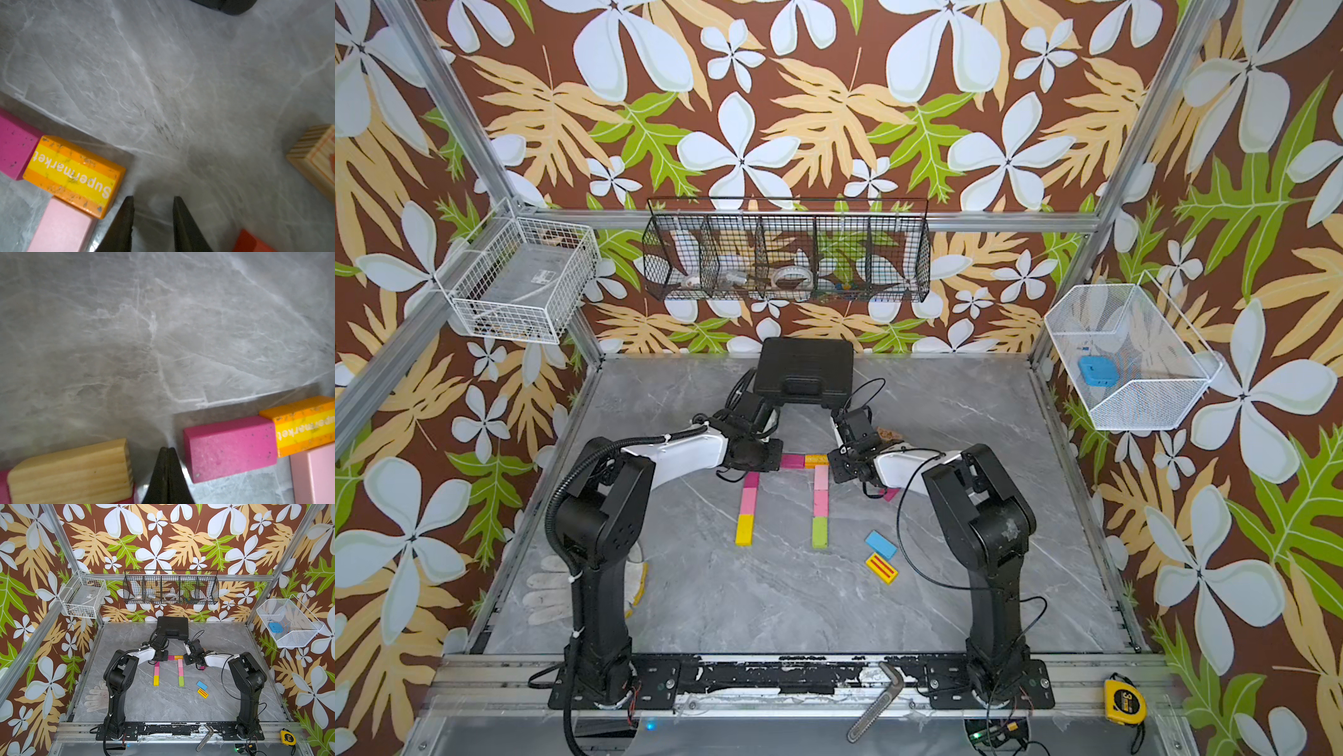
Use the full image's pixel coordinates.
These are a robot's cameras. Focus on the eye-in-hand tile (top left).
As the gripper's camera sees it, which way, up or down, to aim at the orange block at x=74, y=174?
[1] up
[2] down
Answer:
[1] up
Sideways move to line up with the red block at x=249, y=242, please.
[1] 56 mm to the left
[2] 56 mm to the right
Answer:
[2] 56 mm to the right
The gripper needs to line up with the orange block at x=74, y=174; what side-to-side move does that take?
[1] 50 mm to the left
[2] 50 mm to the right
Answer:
[1] 50 mm to the left
